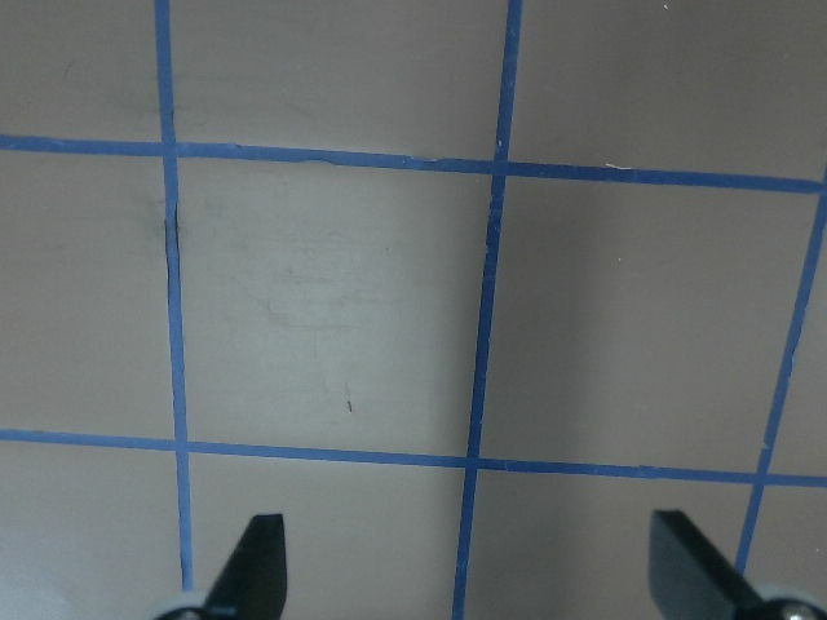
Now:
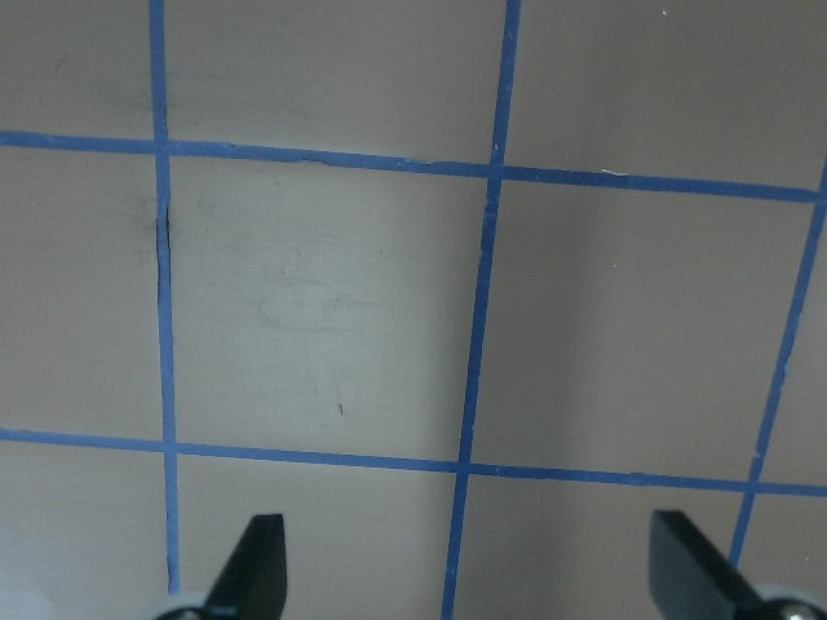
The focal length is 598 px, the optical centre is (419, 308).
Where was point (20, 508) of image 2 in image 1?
[34, 508]
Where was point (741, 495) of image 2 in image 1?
[750, 487]
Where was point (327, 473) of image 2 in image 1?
[337, 470]
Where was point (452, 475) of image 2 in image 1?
[461, 471]
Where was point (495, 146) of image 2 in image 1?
[499, 143]
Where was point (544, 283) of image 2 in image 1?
[550, 278]
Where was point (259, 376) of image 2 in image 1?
[268, 374]
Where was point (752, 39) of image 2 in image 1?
[754, 31]
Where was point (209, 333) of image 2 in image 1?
[219, 333]
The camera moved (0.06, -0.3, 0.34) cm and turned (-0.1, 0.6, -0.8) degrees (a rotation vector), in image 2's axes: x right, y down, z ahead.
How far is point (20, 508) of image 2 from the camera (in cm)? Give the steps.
Match in image 1: (34, 508)
Lens distortion: small
Without the rotation = (34, 508) rotated by (0.1, -0.6, 0.8) degrees = (23, 503)
Shift in y = 503 - 508 = -5 px, too small to triangulate
Estimated depth ≈ 50.1 cm
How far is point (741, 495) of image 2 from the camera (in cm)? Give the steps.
Match in image 1: (750, 487)
Lens distortion: small
Without the rotation = (750, 487) rotated by (0.1, -0.6, 0.8) degrees = (739, 489)
Shift in y = 489 - 495 = -6 px, too small to triangulate
Estimated depth ≈ 49.6 cm
